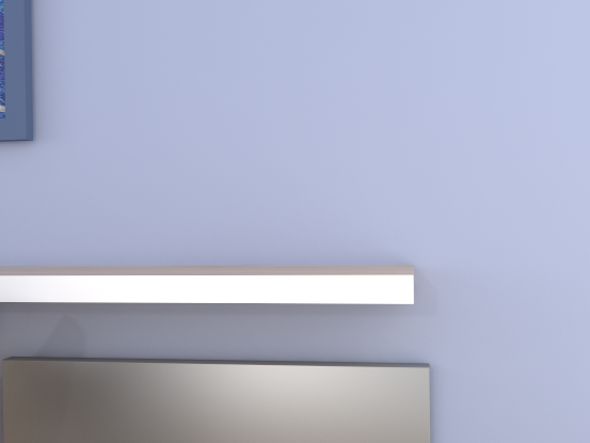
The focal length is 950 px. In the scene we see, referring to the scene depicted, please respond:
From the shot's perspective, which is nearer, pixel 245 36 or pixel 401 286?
pixel 401 286

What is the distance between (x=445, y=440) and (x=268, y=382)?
48 cm

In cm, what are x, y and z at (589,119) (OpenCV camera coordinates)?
(74, -26, 245)

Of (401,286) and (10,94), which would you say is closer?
(401,286)

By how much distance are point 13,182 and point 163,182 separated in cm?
44

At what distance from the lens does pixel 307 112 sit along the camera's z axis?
8.32 ft

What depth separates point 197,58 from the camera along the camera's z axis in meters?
2.57

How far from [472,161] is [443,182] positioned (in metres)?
0.09

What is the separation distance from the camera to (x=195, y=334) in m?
2.57

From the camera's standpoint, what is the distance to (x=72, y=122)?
262cm

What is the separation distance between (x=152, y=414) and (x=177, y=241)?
471 mm

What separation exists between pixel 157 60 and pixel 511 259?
42.6 inches

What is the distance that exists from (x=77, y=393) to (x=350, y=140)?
39.5 inches

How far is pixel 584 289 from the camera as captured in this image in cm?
245

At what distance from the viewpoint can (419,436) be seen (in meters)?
2.42

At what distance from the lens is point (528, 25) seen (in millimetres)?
2465

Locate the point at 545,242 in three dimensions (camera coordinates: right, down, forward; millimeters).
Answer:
(635, 55, 2460)

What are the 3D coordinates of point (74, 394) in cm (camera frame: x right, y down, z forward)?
(-60, 47, 254)

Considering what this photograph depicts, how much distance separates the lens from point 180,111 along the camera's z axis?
258 centimetres

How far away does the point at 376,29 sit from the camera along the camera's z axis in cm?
251
